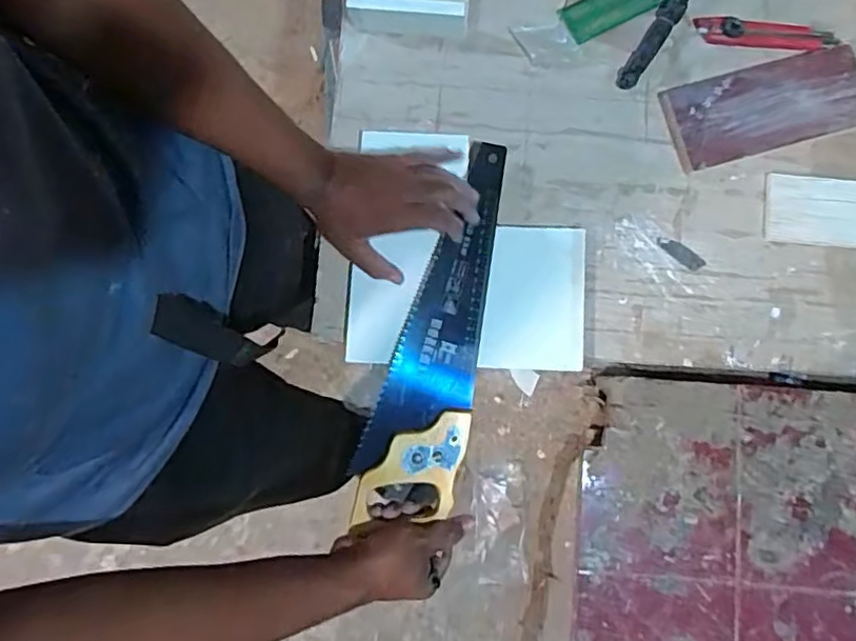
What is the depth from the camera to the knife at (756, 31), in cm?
68.4
